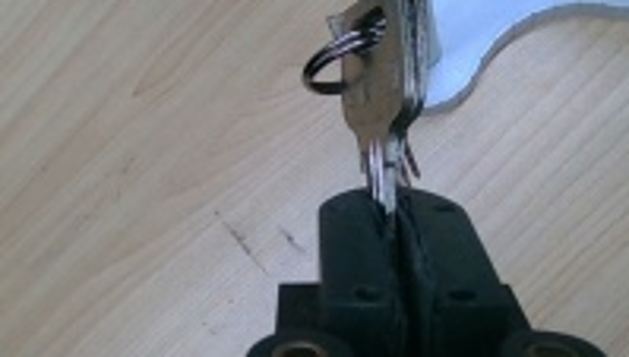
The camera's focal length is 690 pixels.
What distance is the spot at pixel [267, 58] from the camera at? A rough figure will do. 14 inches
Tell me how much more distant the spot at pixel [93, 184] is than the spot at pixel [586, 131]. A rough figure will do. 2 inches
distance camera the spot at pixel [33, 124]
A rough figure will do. 15 inches
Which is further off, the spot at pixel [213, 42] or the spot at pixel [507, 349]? The spot at pixel [213, 42]
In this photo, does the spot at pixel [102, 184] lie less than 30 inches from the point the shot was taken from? Yes
